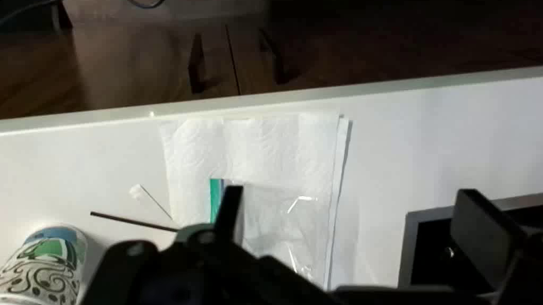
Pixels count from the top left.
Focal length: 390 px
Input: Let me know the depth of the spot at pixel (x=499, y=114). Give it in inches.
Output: About 16.6 in.
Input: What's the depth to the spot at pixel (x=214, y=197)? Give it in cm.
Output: Approximately 40.6 cm.
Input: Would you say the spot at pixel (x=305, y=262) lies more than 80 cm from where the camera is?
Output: No
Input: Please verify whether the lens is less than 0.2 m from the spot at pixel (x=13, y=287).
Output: No
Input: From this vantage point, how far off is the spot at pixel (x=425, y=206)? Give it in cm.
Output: Its depth is about 46.0 cm.
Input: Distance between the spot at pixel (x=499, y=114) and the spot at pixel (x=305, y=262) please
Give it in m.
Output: Roughly 0.272 m in a straight line.
